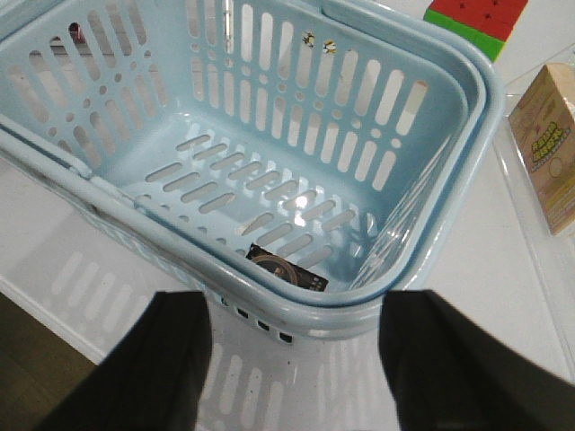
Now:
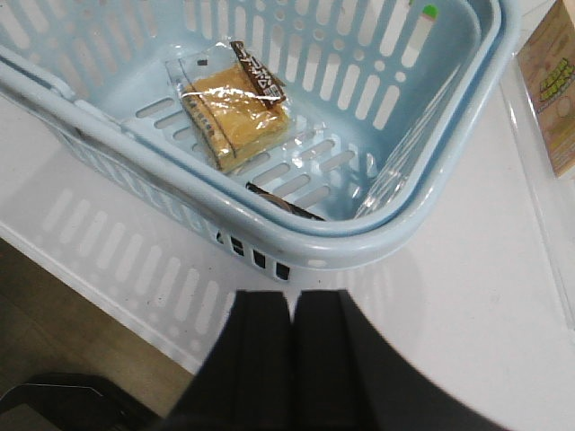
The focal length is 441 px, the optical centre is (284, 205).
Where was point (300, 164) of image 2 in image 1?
[302, 224]
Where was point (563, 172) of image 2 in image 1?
[561, 230]
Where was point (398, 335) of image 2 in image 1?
hidden
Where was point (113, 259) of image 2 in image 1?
[119, 321]
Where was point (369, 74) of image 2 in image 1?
[366, 141]
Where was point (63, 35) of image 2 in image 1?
[80, 109]
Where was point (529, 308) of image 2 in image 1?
hidden
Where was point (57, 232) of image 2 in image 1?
[65, 294]
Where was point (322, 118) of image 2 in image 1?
[322, 180]
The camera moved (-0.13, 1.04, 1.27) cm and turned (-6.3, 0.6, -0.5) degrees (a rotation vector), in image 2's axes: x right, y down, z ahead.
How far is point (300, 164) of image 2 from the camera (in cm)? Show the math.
Match in image 1: (302, 224)
Lens distortion: small
Without the rotation = (302, 224) rotated by (6.3, -0.6, 0.5) degrees = (297, 176)
Disparity in y = 176 − 164 = 12 px
Pixels from centre = 176 − 205 = -29 px
Depth = (focal length × move down − pixels from centre × move ahead) ÷ disparity = (441 × 1.04 − (-29) × 1.27) ÷ 12 = (458.64 − (-36.83)) ÷ 12 = 495.47 ÷ 12 = 41.3 cm
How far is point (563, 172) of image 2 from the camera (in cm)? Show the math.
Match in image 1: (561, 230)
Lens distortion: small
Without the rotation = (561, 230) rotated by (6.3, -0.6, 0.5) degrees = (554, 184)
Disparity in y = 184 − 172 = 12 px
Pixels from centre = 184 − 205 = -21 px
Depth = (focal length × move down − pixels from centre × move ahead) ÷ disparity = (441 × 1.04 − (-21) × 1.27) ÷ 12 = (458.64 − (-26.67)) ÷ 12 = 485.31 ÷ 12 = 40.4 cm
